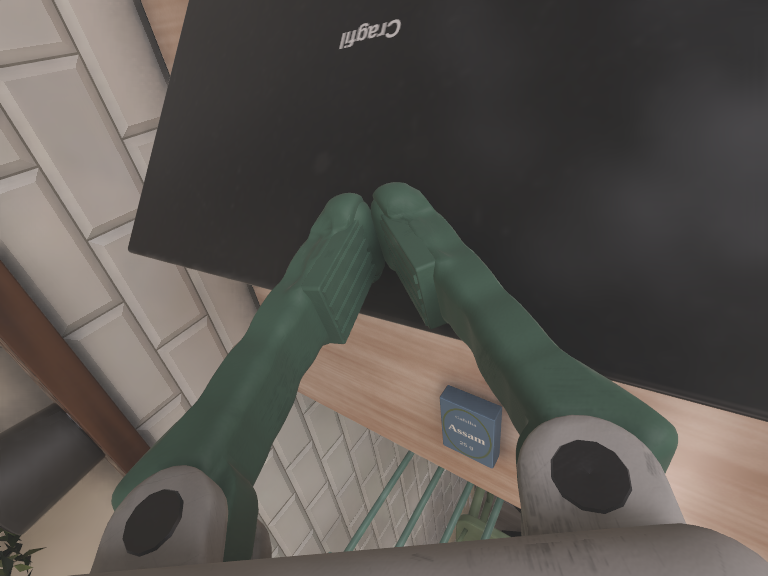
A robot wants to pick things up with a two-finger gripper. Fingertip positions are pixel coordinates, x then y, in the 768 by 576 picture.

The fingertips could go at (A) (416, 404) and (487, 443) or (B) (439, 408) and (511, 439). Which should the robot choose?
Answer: B

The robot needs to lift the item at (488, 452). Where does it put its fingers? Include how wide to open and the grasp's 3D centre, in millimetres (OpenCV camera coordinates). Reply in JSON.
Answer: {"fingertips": [[436, 407], [513, 447]], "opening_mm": 89, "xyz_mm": [96, 149, 437]}

